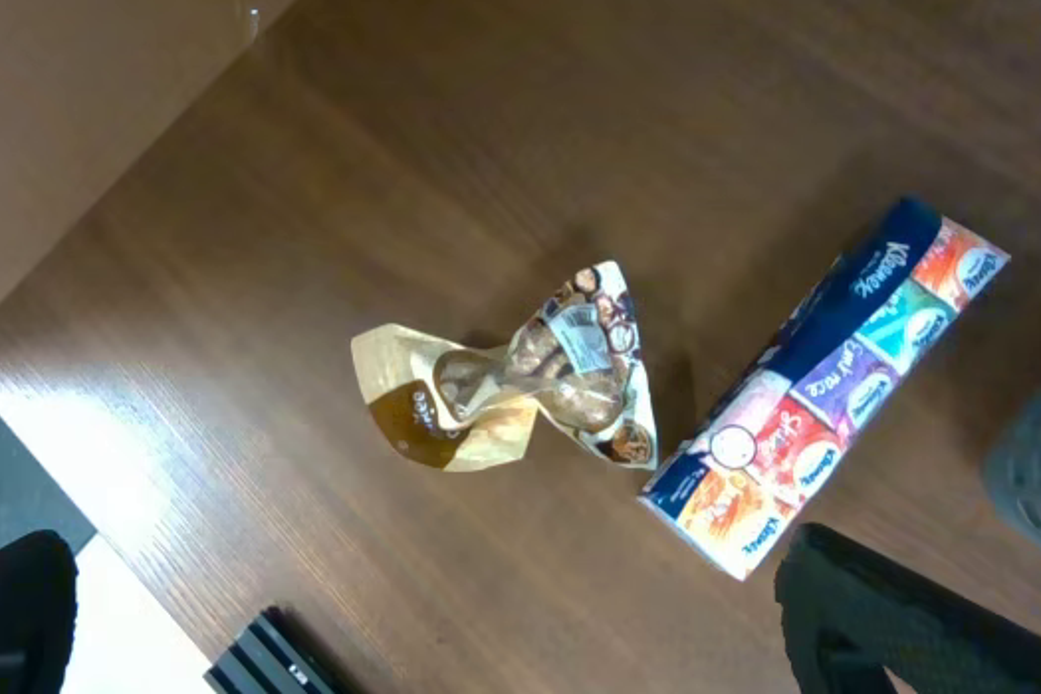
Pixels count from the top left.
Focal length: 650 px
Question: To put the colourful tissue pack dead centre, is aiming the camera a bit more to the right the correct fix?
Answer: yes

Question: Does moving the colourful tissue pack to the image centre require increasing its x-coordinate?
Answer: no

